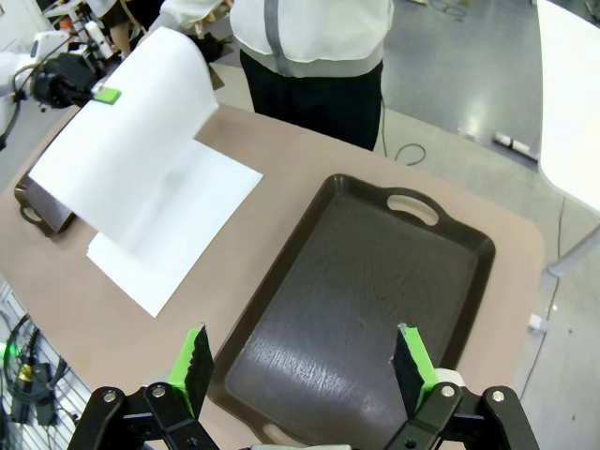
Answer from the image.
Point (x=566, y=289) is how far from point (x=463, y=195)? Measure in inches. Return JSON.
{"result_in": 52.1}
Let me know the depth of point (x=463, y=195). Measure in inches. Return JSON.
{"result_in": 20.8}
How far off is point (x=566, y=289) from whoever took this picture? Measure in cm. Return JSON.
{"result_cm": 128.6}
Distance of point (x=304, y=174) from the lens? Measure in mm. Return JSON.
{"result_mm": 575}
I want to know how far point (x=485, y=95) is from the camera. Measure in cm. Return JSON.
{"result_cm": 190.6}
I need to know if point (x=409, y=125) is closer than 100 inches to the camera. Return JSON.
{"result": true}
